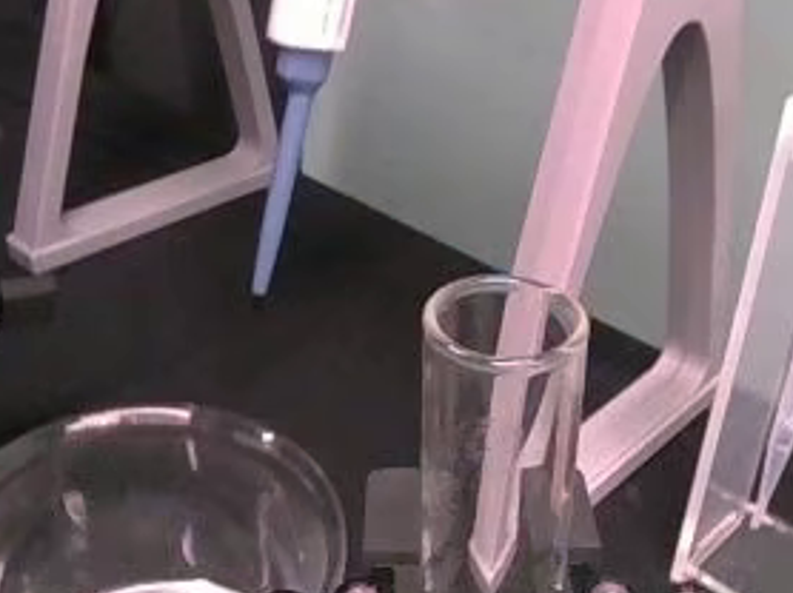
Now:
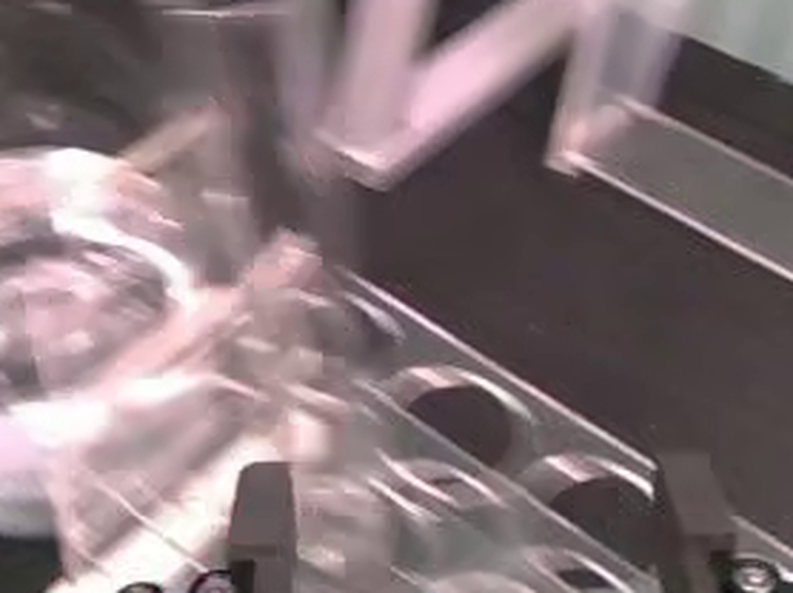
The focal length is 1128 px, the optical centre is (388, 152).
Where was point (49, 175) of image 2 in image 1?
out of view
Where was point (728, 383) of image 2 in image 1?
out of view
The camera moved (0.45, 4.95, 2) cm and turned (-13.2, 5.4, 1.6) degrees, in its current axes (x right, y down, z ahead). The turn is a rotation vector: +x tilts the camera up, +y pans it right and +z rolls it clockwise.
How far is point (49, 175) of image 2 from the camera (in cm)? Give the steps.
Same point in image 1: out of view, so can't triangulate
Depth ≈ 30.5 cm
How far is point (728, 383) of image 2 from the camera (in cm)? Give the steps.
Same point in image 1: out of view, so can't triangulate
Depth ≈ 34.2 cm
